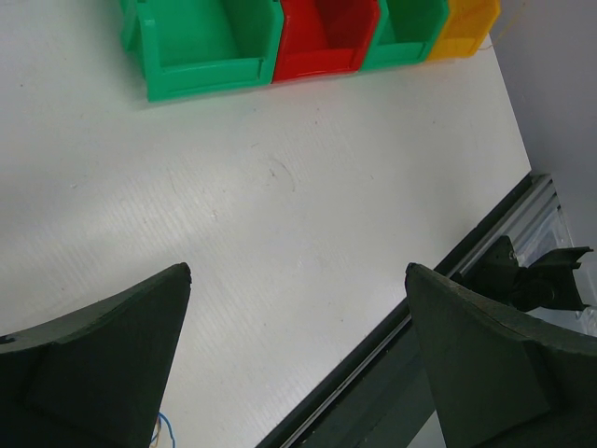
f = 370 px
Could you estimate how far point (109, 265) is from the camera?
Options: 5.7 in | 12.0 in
12.0 in
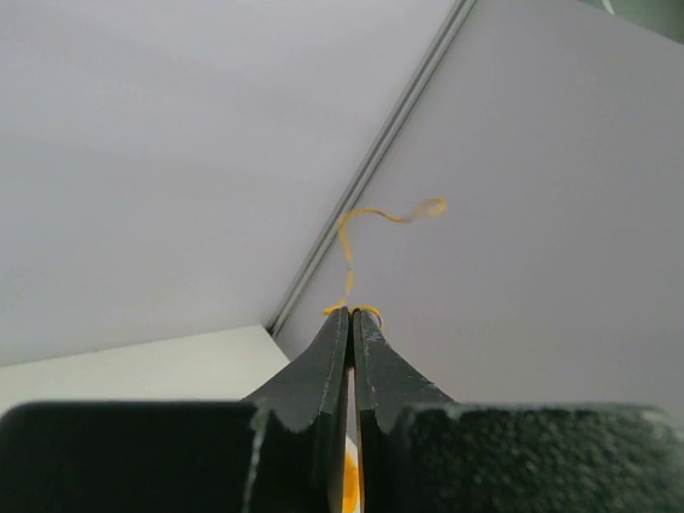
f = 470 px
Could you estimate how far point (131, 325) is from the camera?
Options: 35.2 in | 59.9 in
35.2 in
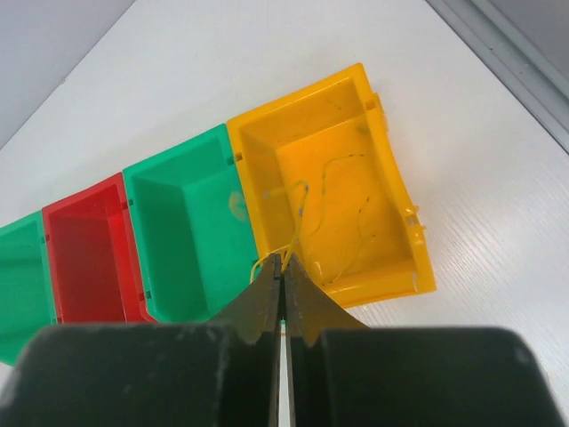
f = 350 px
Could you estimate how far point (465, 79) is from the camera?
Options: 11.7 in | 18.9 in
11.7 in
